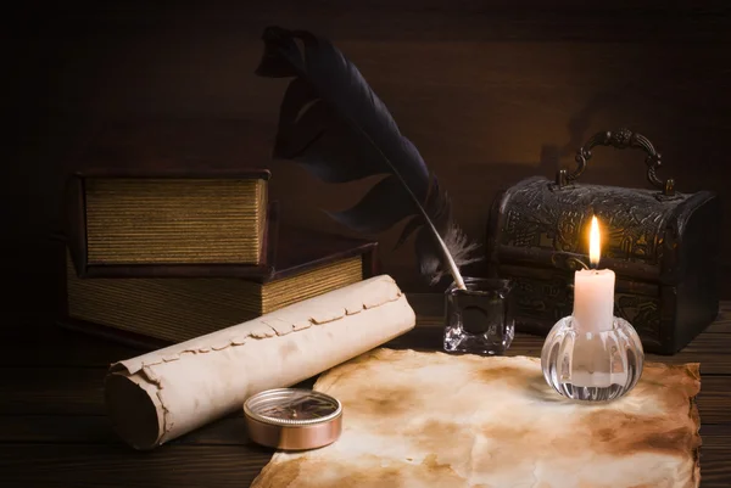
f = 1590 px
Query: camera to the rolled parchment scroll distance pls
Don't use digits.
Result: Thirty-six inches.
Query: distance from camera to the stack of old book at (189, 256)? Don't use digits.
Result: Forty inches.
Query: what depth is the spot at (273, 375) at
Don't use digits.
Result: Thirty-six inches.
